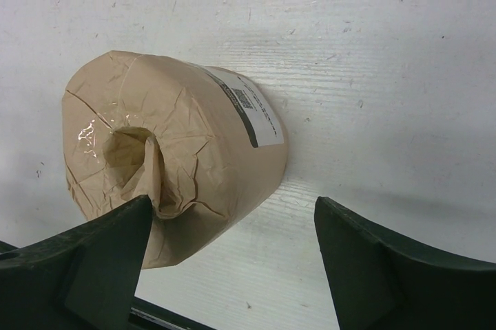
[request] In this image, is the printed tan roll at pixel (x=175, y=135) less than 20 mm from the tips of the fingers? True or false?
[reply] False.
